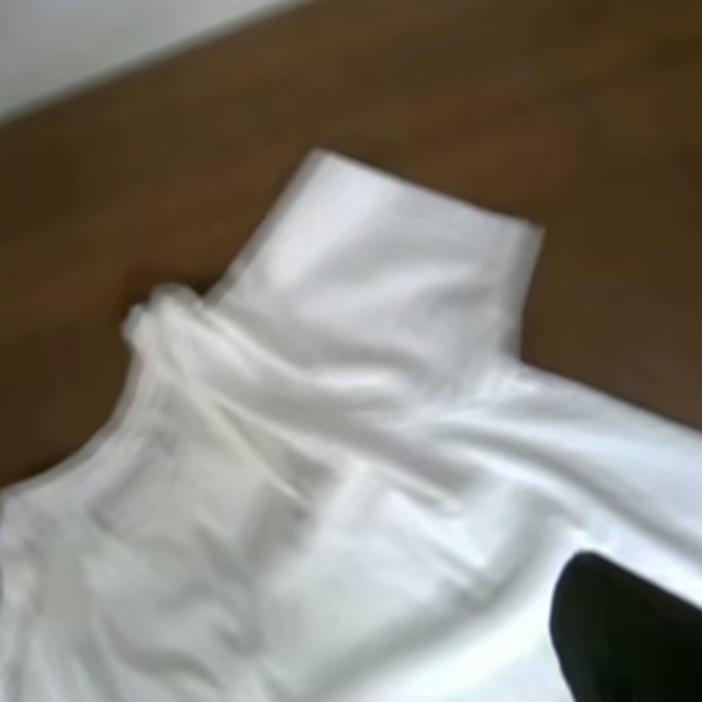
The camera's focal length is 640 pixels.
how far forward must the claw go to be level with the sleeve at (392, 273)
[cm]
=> 28.1
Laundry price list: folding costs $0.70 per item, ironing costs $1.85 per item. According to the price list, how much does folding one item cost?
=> Folding one item costs $0.70.
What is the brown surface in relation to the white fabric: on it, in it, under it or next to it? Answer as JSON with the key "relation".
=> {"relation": "under"}
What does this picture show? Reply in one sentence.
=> A blurry close-up shows a rumpled white garment lying on a brown surface, with a dark object at the lower right edge.
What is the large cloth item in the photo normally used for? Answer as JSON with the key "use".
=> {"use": "wearing as clothing"}
